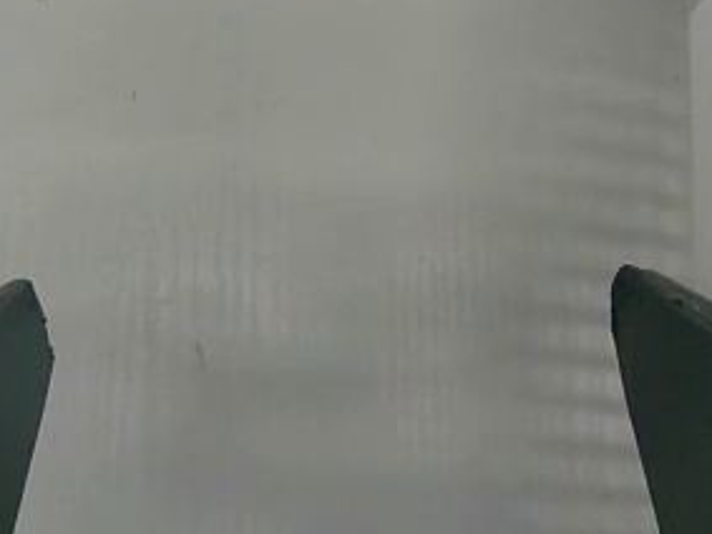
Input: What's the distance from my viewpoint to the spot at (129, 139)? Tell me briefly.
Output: Looks like 244 mm.
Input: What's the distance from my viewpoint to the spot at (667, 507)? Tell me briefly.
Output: Looks like 132 mm.
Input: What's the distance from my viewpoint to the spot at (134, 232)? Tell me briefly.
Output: Looks like 242 mm.
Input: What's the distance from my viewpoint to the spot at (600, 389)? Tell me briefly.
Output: Looks like 240 mm.
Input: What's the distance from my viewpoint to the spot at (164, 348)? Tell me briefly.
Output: Looks like 239 mm.
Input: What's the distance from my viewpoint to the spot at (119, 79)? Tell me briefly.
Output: Looks like 245 mm.
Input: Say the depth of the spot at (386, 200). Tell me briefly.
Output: It's about 243 mm away.
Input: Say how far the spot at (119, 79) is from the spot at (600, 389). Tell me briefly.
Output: approx 141 mm
